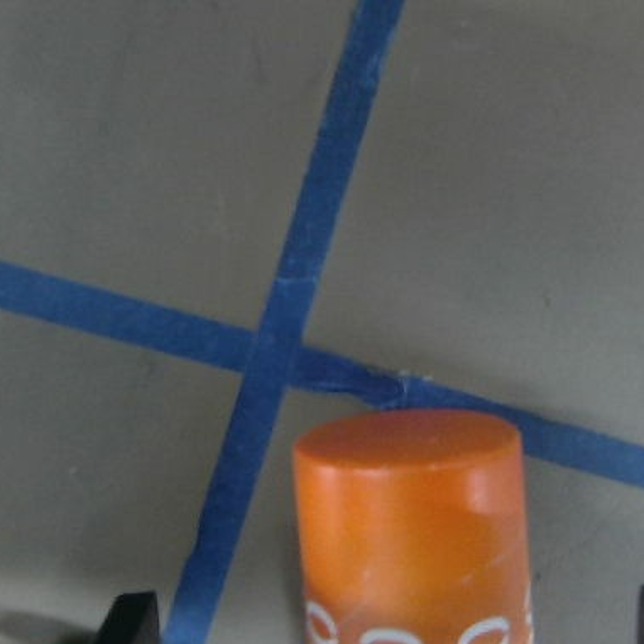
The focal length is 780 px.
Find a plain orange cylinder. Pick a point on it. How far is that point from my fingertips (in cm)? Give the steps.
Where the fingertips would meet: at (391, 608), depth ≈ 16.0 cm
Plain orange cylinder: at (411, 497), depth ≈ 14.0 cm
Ahead = object depth - fingertip depth = 14.0 - 16.0 = -2.0 cm
Right of the fingertips ≈ 0.2 cm
Down from the fingertips ≈ -2.7 cm
Straight-line distance = sqrt(ahead^2 + right^2 + down^2) = sqrt((-2.0)^2 + 0.2^2 + (-2.7)^2) = 3.4 cm
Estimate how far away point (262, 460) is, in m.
0.18
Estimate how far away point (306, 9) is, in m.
0.17
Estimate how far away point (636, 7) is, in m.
0.18
